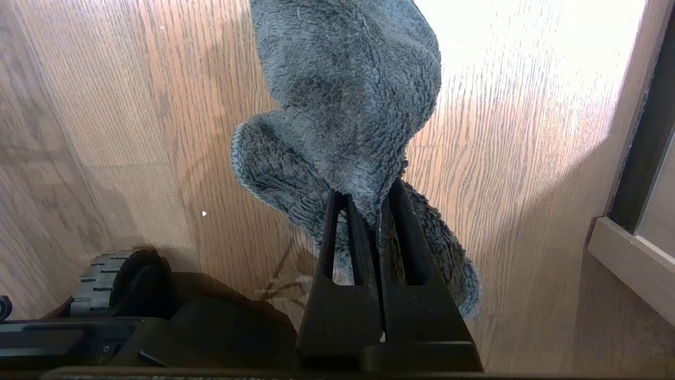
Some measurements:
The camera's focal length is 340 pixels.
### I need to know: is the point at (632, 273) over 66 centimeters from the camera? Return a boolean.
false

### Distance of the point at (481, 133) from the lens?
Measured from the camera, the point at (481, 133) is 45.4 centimeters away.

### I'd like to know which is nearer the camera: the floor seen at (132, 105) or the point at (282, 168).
Of the two, the floor seen at (132, 105) and the point at (282, 168), the one nearest the camera is the point at (282, 168).

